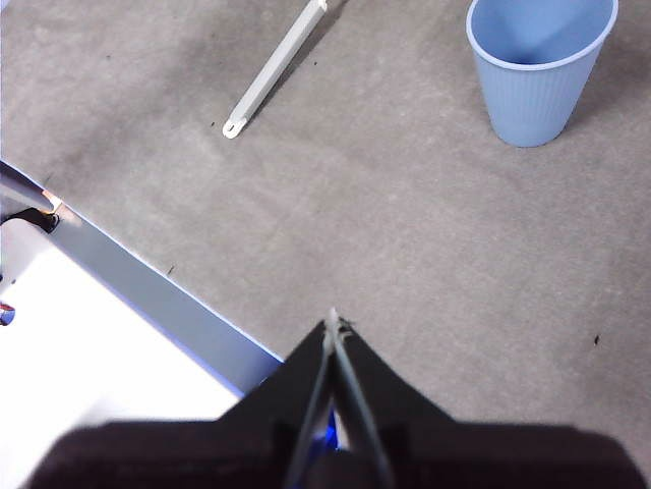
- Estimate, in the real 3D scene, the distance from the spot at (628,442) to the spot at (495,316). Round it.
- About 11 cm.
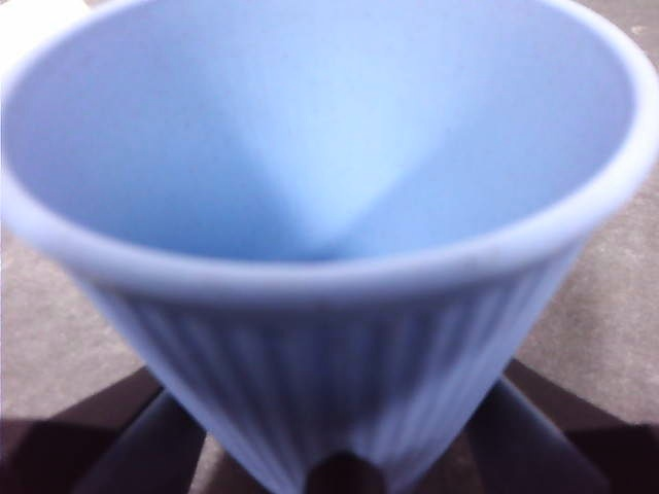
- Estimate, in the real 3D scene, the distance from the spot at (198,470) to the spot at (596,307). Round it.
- About 14 cm.
